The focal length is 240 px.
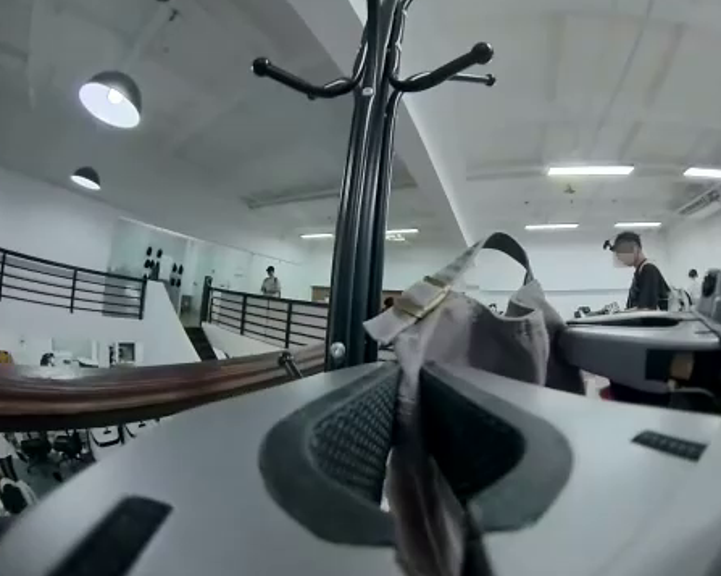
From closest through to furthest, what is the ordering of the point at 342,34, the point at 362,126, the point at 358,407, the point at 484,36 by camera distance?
the point at 358,407 → the point at 362,126 → the point at 342,34 → the point at 484,36

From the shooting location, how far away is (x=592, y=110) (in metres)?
1.602

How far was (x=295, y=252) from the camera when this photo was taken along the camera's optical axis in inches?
241.59

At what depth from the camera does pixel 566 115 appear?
184.5cm

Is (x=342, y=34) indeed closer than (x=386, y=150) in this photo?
No

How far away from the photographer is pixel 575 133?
6.786 feet

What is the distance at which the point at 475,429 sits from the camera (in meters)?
0.071

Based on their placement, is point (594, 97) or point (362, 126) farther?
point (594, 97)

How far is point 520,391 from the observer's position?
0.070 m

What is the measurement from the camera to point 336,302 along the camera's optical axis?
19.9 centimetres

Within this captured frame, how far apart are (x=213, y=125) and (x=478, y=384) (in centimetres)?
432.4

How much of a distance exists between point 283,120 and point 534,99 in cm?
322.2

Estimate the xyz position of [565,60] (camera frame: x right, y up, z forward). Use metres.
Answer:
(1.942, 2.200, 1.198)

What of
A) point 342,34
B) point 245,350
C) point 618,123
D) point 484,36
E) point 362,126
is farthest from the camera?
point 245,350

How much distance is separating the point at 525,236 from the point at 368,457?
651.8 centimetres

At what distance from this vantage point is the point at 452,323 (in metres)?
0.119

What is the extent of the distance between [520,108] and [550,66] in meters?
0.692

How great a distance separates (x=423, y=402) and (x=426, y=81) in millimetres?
262

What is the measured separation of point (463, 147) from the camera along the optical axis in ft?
9.908

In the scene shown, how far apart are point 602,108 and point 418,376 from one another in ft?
12.458

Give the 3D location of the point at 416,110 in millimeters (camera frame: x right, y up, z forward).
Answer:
(312, 1075, 1203)

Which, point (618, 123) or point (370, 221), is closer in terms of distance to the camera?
point (370, 221)

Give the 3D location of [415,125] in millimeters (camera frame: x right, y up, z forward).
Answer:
(297, 955, 1199)
